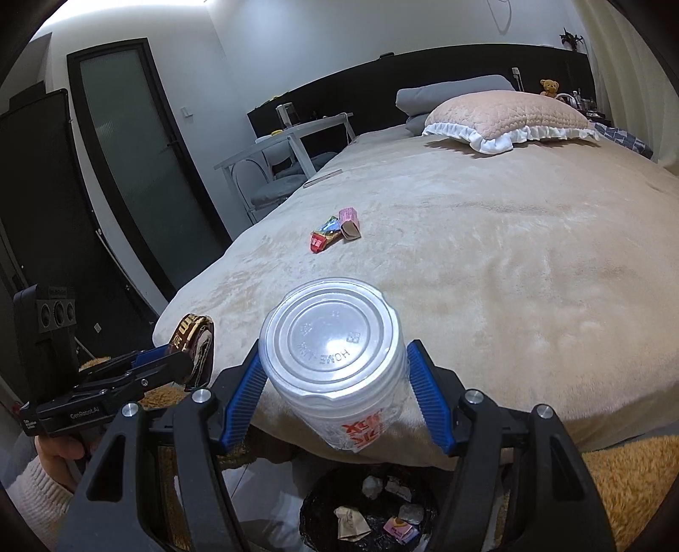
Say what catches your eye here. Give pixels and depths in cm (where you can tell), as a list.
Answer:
- clear plastic tub (335, 356)
- bin (316, 500): 38.9 cm

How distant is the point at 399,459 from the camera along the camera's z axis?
0.246 metres

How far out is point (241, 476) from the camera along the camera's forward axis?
0.583m

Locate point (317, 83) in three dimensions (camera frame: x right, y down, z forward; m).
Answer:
(-0.152, -1.597, 1.651)

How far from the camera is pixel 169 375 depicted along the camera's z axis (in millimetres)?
143

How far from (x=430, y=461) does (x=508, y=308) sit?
187mm

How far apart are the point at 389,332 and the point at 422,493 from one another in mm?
460

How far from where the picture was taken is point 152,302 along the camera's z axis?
1266 millimetres

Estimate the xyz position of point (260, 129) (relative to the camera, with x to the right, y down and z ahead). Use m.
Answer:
(-0.695, -1.415, 2.042)

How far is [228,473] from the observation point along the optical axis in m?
0.595

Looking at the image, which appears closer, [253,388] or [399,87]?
[253,388]

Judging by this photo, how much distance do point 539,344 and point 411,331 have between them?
128 millimetres

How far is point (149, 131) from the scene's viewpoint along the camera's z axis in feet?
3.800

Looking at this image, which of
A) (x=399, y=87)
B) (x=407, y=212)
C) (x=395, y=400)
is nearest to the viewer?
(x=395, y=400)

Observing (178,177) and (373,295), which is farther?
(178,177)

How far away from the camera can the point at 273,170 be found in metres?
2.039

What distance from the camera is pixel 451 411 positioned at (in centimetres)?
7.0

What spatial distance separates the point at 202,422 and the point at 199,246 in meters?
1.824
